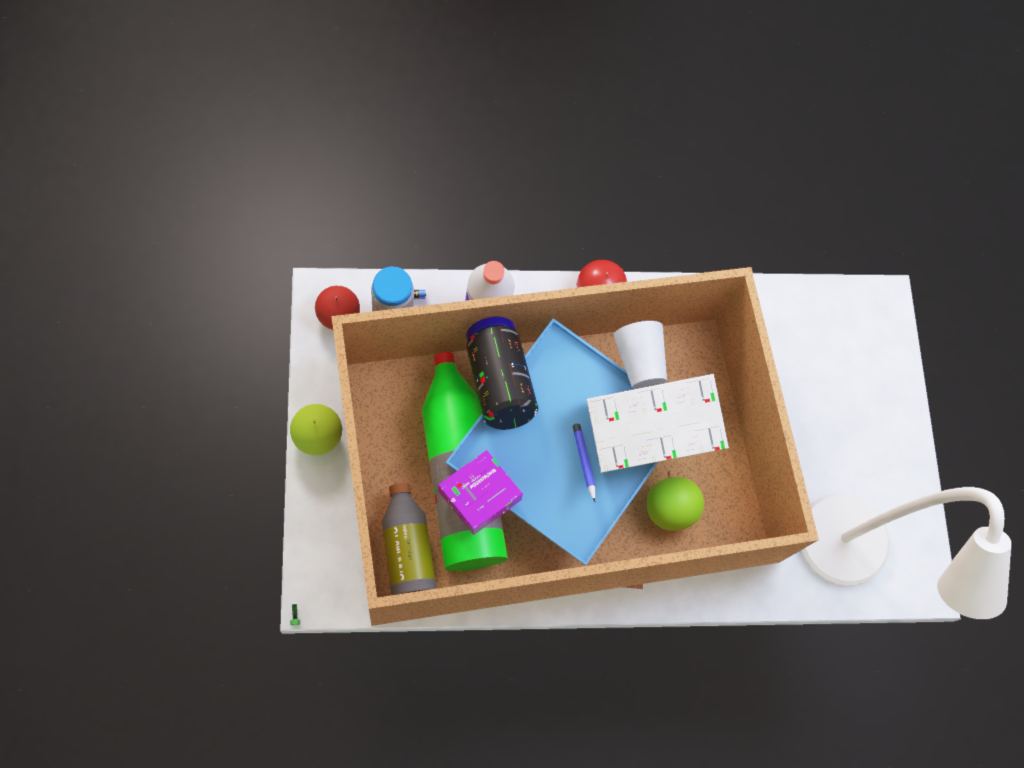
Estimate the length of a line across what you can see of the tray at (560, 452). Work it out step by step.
True span ≈ 25.7 cm
Opposite edges: (515, 514), (622, 368)
Apparent span = √((622 − 515)² + (514 − 368)²) = 181 px
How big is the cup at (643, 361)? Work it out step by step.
True span ≈ 8.9 cm
Opposite edges: (636, 323), (648, 386)
Apparent span = √((648 − 636)² + (386 − 323)²) = 64 px
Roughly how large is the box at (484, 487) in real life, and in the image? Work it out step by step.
True span ≈ 8.7 cm
Opposite edges: (454, 511), (505, 472)
Apparent span = √((505 − 454)² + (511 − 472)²) = 64 px
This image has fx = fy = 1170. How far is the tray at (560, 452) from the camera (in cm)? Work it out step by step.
Depth = focal length × true span / apparent span = 1170 × 25.7 / 181 = 166.1 cm
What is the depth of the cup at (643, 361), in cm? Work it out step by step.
Depth = focal length × true span / apparent span = 1170 × 8.9 / 64 = 162.7 cm
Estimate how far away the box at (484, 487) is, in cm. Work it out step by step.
Depth = focal length × true span / apparent span = 1170 × 8.7 / 64 = 159.0 cm
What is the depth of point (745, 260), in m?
2.611
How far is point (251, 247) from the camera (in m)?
2.510
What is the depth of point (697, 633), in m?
2.331
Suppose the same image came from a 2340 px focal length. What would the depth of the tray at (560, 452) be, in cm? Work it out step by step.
Depth = focal length × true span / apparent span = 2340 × 25.7 / 181 = 332.3 cm
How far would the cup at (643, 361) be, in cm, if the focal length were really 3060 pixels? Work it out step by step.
Depth = focal length × true span / apparent span = 3060 × 8.9 / 64 = 425.5 cm
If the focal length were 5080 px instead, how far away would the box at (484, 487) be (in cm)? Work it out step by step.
Depth = focal length × true span / apparent span = 5080 × 8.7 / 64 = 690.6 cm
